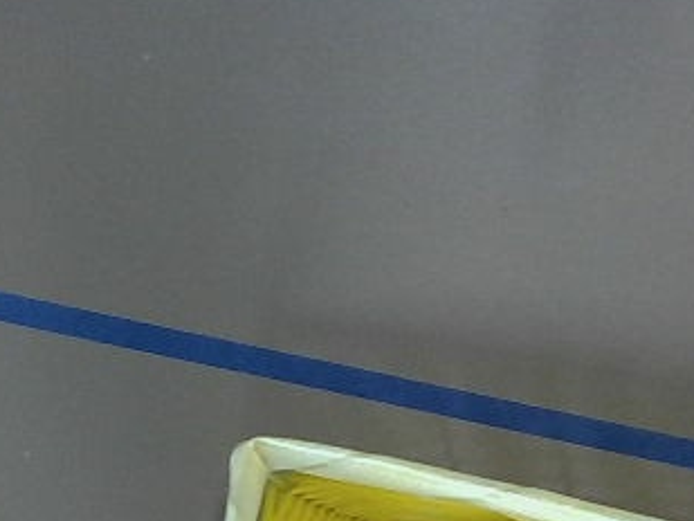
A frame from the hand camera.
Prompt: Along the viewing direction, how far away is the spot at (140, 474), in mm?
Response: I'd estimate 355 mm.

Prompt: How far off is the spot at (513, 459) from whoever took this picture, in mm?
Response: I'd say 351 mm.

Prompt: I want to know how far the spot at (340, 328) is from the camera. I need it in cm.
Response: Somewhere near 35.1 cm.

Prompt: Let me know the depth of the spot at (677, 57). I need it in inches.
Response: I'd estimate 13.5 in.

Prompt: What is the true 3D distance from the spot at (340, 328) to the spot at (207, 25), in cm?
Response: Close to 10.9 cm.

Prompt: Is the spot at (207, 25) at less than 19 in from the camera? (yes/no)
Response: yes

